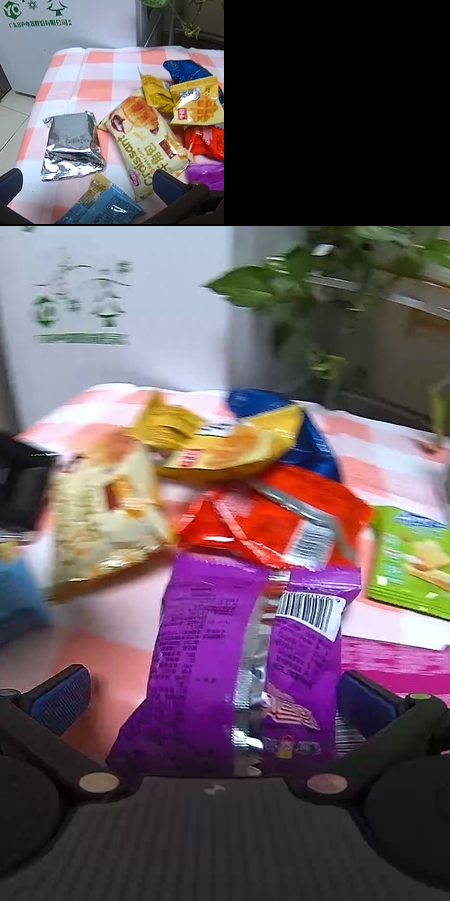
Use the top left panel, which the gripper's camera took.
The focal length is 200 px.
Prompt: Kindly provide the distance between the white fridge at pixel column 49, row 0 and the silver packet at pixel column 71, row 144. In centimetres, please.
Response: 37.0

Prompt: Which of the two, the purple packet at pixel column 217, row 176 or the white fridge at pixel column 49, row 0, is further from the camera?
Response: white fridge

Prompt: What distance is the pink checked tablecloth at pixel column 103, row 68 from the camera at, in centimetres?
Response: 37.7

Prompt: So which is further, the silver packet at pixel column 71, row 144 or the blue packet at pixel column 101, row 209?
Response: silver packet

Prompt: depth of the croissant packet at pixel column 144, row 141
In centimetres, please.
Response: 20.5

